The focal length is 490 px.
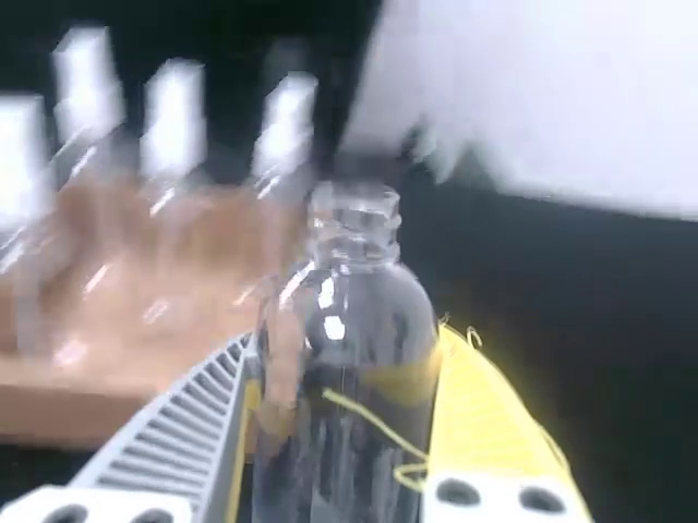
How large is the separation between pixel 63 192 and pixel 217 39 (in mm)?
269

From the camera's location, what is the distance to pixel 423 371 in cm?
10.7

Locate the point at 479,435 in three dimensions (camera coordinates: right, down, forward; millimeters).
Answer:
(26, 33, 90)

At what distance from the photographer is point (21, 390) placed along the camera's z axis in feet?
0.84

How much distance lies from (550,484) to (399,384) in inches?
1.34

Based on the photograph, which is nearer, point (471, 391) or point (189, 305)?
point (471, 391)

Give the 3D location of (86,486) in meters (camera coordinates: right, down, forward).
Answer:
(-0.039, 0.036, 0.077)

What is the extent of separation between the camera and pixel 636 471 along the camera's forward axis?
1.004 ft

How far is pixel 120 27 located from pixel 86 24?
33 millimetres

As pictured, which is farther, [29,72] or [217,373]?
[29,72]

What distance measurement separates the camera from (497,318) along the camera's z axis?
0.38m

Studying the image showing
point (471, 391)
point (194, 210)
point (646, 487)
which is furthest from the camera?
point (194, 210)

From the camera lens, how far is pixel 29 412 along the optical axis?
0.831ft

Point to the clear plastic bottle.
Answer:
[349,326]

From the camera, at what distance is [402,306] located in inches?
4.18

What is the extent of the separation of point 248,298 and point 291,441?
257mm

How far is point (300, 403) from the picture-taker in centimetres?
10.5

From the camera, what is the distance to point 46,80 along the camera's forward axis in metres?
0.55
